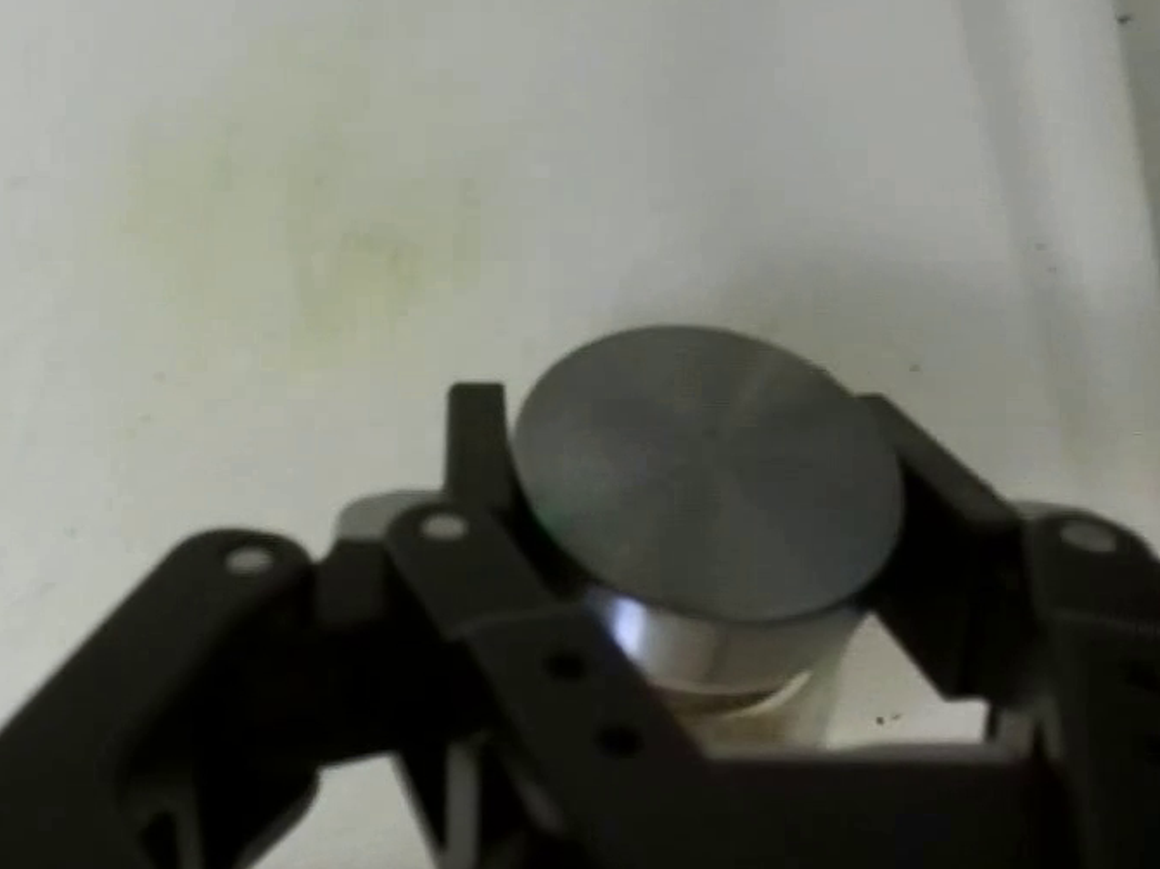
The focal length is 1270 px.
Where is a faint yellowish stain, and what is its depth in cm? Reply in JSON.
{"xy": [356, 268], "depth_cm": 19.4}
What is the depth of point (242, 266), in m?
0.19
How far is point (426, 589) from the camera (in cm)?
11.4
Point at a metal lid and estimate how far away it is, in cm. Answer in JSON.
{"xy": [711, 467], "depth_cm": 13.8}
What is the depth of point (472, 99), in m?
0.18
